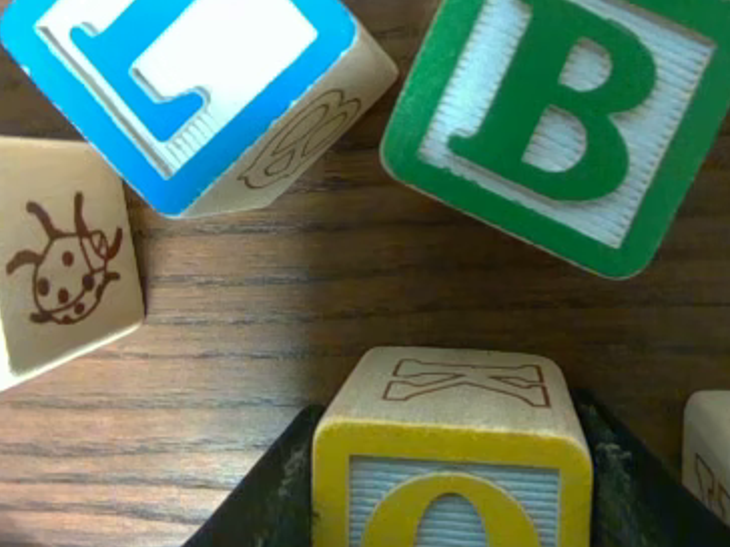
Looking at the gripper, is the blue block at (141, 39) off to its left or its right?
left
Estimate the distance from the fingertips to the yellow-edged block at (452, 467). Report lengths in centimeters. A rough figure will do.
3
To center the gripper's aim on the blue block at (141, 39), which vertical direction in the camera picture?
up
